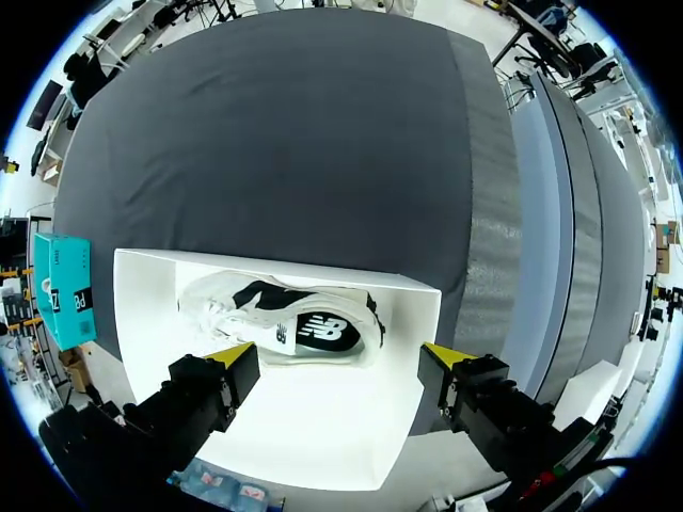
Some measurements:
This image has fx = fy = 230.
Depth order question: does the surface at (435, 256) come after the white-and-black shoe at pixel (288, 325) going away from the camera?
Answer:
yep
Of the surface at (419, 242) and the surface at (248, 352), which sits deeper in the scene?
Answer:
the surface at (419, 242)
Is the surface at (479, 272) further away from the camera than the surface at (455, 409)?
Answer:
yep
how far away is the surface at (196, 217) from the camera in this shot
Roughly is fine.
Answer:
approximately 12 in
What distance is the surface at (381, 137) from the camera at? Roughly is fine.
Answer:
approximately 12 in
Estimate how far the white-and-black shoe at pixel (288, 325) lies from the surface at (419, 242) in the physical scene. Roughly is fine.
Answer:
approximately 9 in
